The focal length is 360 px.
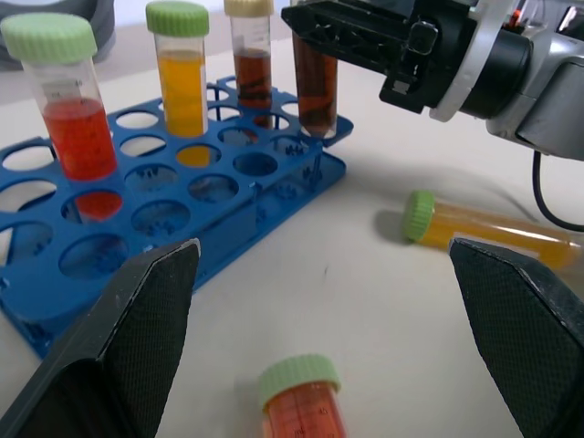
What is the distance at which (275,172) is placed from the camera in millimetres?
228

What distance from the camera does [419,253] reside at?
24.4 cm

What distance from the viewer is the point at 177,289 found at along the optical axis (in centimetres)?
8.4

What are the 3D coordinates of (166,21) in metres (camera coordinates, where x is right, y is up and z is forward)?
(-0.071, 0.114, 0.204)

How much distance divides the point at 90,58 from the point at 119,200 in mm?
72

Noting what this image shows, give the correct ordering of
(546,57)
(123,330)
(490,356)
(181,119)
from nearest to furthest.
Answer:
(123,330) → (490,356) → (546,57) → (181,119)

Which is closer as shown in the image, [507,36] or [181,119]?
[507,36]

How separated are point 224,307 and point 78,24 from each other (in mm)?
158

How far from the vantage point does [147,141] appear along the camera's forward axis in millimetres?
253

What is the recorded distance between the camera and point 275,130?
10.53 inches

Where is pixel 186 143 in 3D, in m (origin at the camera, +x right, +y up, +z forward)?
(-0.072, 0.053, 0.247)

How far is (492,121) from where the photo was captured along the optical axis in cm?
21.8

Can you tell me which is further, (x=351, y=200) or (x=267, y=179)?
(x=351, y=200)

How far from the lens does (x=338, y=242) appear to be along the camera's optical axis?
24.7cm

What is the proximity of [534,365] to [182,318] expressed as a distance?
74 millimetres

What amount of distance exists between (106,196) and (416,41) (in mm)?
187

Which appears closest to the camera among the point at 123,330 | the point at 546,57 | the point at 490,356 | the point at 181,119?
the point at 123,330

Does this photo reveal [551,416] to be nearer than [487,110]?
Yes

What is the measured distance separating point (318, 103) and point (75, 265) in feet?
0.60

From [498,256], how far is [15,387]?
0.635ft

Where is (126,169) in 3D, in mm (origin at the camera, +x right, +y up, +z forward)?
(-99, 31, 216)

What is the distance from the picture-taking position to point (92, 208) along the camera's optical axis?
7.71 inches

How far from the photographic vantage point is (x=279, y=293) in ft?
0.69
